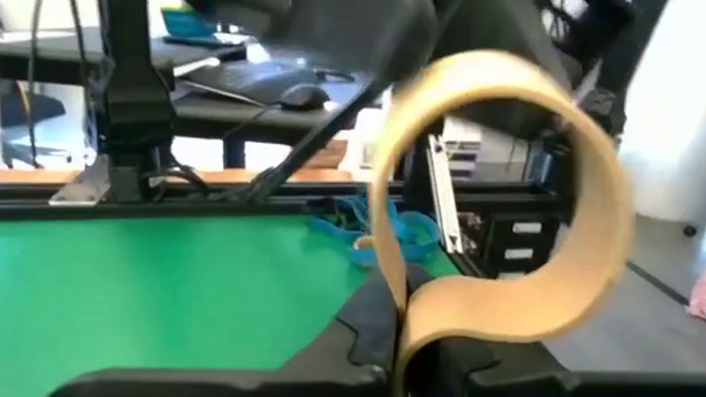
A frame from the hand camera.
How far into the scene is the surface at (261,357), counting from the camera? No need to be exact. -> 13 inches
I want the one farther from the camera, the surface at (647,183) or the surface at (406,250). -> The surface at (647,183)
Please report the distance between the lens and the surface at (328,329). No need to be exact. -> 3 inches
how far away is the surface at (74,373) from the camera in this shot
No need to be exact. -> 12 inches
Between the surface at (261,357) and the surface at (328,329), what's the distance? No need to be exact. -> 11 inches
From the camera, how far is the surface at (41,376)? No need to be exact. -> 12 inches
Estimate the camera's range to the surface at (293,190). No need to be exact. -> 23 inches
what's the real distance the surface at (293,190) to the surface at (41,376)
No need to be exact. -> 13 inches
